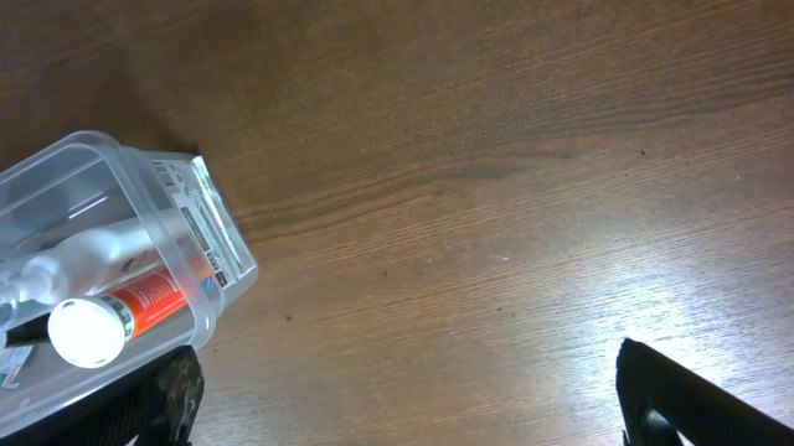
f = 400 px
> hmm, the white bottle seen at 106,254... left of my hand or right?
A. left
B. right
A. left
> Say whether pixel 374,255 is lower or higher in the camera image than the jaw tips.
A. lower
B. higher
B. higher
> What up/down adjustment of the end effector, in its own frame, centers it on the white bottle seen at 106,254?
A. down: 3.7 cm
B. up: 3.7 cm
A. down: 3.7 cm
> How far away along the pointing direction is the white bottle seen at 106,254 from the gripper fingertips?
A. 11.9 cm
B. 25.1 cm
A. 11.9 cm
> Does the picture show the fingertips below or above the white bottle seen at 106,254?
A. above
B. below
B. below
